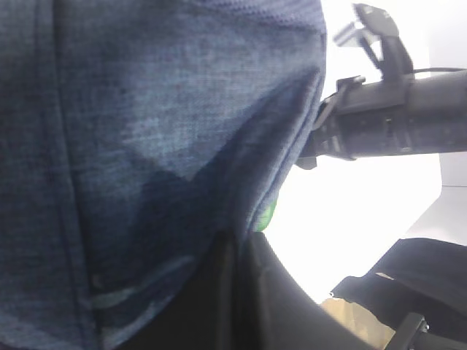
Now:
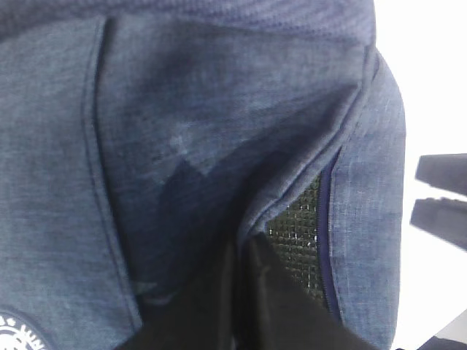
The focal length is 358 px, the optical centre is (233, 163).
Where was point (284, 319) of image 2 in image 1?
on the gripper
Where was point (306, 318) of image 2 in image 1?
on the gripper
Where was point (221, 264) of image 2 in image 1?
on the gripper
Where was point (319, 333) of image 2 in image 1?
on the gripper
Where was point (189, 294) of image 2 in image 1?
on the gripper
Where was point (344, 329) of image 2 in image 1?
on the gripper
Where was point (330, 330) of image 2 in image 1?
on the gripper
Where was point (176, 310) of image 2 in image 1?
on the gripper
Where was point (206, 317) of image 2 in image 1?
on the gripper
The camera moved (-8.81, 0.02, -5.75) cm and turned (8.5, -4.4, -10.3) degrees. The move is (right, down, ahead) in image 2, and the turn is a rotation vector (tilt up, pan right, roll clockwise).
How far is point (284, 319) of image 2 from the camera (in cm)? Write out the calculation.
In image 1: it moves with the camera, so can't triangulate
Depth by eye ≈ 7.1 cm
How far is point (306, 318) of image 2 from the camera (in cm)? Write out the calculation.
In image 1: it moves with the camera, so can't triangulate
Depth by eye ≈ 7.2 cm
